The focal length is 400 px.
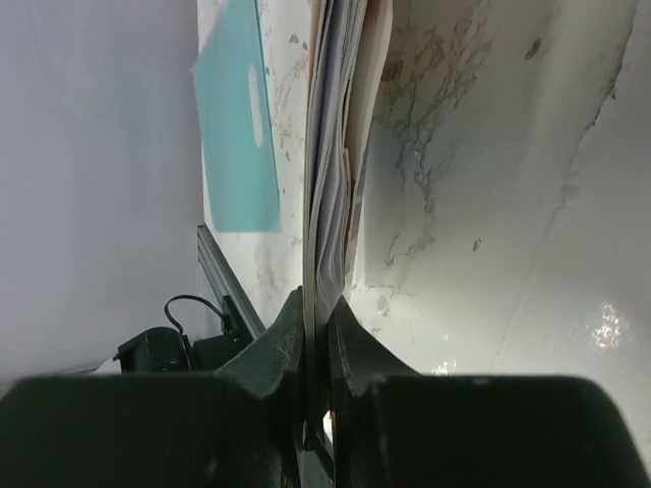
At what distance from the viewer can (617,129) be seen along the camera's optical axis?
121mm

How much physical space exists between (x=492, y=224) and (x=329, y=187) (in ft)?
0.317

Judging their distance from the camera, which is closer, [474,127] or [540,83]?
[540,83]

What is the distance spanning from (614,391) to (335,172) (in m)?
0.076

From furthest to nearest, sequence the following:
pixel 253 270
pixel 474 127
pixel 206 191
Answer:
pixel 206 191, pixel 253 270, pixel 474 127

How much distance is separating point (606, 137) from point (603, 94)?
0.044 feet

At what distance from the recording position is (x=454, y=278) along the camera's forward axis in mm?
191

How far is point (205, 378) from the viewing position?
37 mm

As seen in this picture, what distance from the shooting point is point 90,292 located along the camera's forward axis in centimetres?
72.8

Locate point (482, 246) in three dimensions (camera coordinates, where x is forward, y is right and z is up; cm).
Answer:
(17.3, 6.9, -0.1)

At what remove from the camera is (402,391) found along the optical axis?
0.037 meters

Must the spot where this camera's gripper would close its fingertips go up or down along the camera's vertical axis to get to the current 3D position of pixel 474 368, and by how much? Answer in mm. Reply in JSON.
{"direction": "down", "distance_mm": 38}

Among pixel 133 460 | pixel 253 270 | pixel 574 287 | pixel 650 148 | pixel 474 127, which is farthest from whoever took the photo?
pixel 253 270

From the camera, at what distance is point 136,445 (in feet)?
0.100

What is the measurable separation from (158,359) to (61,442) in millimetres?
475

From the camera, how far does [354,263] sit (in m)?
0.270

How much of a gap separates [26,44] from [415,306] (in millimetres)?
627

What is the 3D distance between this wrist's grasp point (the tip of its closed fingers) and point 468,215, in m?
0.080

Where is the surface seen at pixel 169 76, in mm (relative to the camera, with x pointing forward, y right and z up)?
(626, -244, 267)

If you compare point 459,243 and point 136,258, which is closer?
point 459,243

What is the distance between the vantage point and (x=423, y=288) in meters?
0.212

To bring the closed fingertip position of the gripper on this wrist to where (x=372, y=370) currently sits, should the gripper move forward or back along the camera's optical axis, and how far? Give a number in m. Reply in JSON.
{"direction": "back", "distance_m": 0.071}

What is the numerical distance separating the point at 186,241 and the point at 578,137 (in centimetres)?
73.3

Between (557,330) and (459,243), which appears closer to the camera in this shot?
(557,330)

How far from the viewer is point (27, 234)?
63.6 centimetres

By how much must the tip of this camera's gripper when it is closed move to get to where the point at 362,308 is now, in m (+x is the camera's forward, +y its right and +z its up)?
(0.120, 0.028, -0.022)

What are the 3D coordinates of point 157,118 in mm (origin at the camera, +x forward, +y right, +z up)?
(647, -272, 207)
